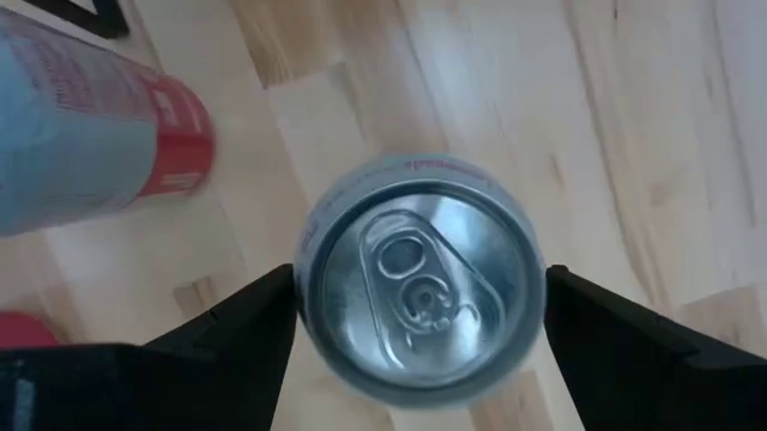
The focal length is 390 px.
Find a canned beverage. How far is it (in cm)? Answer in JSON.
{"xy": [422, 281], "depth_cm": 8.5}
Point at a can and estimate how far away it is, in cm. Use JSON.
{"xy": [108, 129], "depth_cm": 11.6}
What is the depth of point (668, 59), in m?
0.197
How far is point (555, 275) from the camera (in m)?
0.093
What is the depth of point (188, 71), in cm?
19.3
